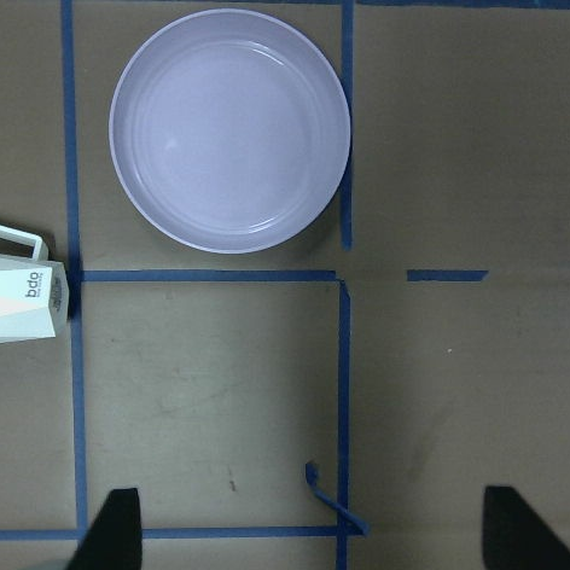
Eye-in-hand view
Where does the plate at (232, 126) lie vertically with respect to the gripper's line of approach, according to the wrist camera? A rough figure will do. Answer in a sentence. I'd say 0.17 metres up.
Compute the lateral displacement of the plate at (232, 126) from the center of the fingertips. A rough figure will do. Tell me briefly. 0.05 metres to the left, more or less.
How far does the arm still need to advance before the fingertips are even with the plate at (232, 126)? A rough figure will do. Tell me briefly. Roughly 0.34 metres ahead of the tips.
